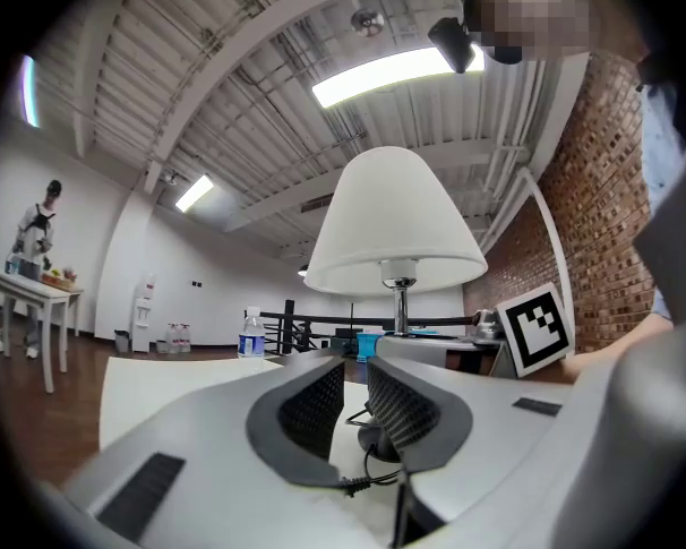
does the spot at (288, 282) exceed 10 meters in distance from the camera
nope

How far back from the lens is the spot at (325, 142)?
around 169.7 centimeters

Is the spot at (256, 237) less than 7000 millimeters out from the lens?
yep

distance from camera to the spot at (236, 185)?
around 234.8 centimeters

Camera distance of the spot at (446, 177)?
around 201.1 centimeters

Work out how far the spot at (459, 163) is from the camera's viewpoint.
around 147.2 centimeters

